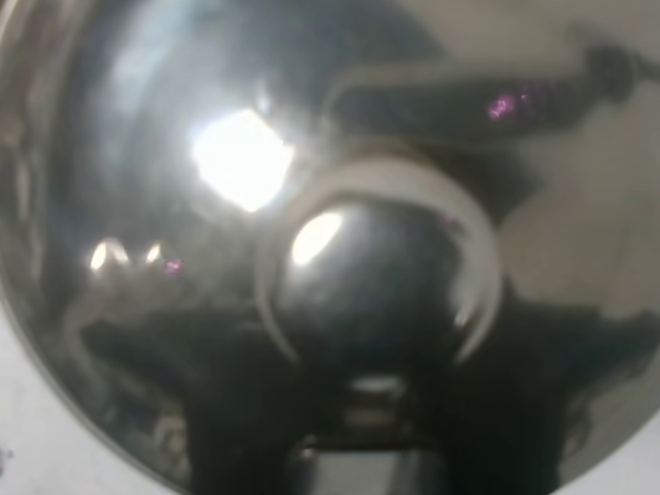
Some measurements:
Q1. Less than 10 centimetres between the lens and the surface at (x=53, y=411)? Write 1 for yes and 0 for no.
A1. 0

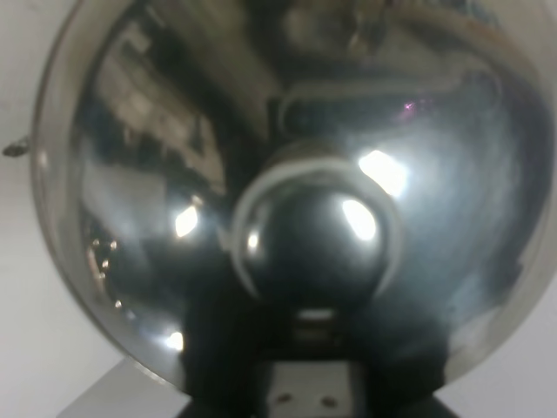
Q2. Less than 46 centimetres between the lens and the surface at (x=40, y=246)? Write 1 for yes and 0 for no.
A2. 1

